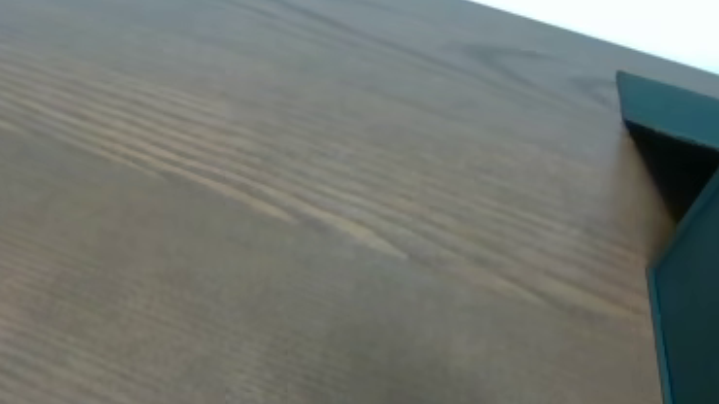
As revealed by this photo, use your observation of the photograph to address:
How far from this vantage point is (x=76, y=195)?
316mm

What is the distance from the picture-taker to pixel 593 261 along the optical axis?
0.349 m

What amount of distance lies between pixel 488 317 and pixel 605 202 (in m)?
0.137

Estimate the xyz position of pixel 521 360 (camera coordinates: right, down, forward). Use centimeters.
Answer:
(7.5, 7.3, 28.8)

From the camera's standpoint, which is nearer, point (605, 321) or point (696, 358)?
point (696, 358)

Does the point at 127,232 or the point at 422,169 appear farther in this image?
the point at 422,169

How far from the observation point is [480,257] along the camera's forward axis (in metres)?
0.335

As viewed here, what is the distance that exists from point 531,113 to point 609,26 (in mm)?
187

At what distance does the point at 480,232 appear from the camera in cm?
35.0

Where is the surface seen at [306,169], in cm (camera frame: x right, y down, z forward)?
(-3.1, -1.8, 36.2)

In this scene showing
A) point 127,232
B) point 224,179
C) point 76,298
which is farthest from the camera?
point 224,179

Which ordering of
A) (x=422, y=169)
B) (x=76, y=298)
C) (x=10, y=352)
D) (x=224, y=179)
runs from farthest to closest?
1. (x=422, y=169)
2. (x=224, y=179)
3. (x=76, y=298)
4. (x=10, y=352)

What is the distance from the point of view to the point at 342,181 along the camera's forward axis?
36.1 cm

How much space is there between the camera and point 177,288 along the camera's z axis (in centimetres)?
28.4

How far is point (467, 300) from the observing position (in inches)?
12.22

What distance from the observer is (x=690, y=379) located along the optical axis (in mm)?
272

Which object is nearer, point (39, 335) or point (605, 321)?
point (39, 335)

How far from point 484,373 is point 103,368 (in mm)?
162

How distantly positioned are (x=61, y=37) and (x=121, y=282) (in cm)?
22.1

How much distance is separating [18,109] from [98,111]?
0.043 meters

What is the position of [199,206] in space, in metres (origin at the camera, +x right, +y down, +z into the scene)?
(-0.083, 0.003, 0.325)

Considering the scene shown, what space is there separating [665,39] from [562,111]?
18.4cm

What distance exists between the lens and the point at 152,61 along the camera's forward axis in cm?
41.9
